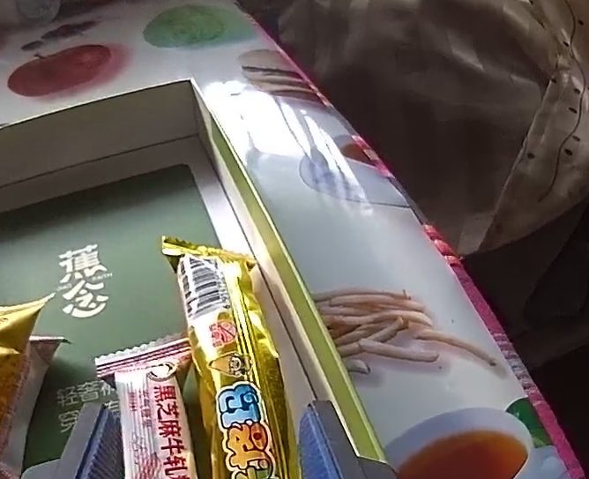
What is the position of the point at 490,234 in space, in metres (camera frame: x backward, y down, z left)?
(-0.519, -0.007, -0.197)

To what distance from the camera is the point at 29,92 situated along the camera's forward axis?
34.8cm

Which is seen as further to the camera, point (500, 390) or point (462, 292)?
point (462, 292)

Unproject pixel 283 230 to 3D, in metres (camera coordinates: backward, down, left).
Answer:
(-0.235, -0.004, 0.005)

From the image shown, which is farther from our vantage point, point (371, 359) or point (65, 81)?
point (65, 81)

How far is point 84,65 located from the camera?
0.371 metres

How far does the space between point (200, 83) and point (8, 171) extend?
13.6 centimetres

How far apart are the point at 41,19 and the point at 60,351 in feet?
1.306

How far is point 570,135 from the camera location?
0.489m

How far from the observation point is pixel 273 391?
0.505 feet

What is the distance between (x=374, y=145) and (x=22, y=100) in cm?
38.1

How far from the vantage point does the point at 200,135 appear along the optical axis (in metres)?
0.279

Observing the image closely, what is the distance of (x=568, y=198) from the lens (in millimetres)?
495

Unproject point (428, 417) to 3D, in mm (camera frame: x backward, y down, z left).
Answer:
(-172, 58, -47)

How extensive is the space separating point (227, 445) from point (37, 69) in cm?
35.3

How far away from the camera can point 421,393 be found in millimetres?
178

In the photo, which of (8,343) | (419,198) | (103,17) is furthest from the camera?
(419,198)

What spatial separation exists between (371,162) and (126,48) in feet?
0.745

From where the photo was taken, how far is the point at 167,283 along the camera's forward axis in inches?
8.37

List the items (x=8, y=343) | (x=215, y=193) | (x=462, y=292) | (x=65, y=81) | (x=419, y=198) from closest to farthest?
1. (x=8, y=343)
2. (x=462, y=292)
3. (x=215, y=193)
4. (x=65, y=81)
5. (x=419, y=198)

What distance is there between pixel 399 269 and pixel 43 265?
0.501 ft

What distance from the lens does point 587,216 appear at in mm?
592

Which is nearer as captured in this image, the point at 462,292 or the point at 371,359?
the point at 371,359
